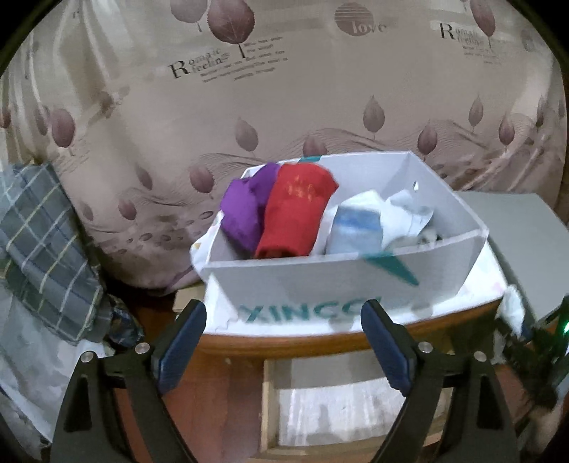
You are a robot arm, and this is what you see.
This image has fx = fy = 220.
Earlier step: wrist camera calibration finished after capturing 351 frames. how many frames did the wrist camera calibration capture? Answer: 351 frames
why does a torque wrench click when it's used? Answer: It clicks to signal that the set torque has been reached.
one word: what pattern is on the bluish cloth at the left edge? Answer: Plaid
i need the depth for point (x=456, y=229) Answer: Roughly 21.1 cm.
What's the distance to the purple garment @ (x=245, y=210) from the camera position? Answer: 23.6 cm, roughly.
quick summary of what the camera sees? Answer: An open white bin holding purple, red and pale blue bundles sits on a wooden piece of furniture in front of a printed fabric, with black gripper fingers at the bottom.
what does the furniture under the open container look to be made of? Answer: It looks like wood.
